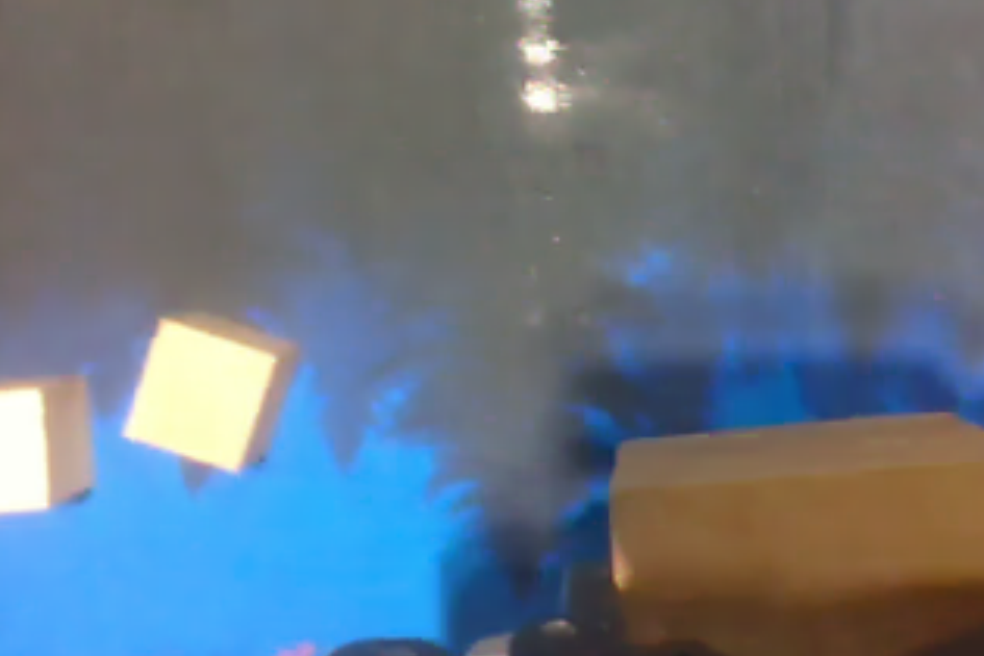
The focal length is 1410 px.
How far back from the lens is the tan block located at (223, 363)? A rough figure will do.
Estimated at 341 millimeters.
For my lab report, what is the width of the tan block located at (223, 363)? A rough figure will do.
34 millimeters wide.
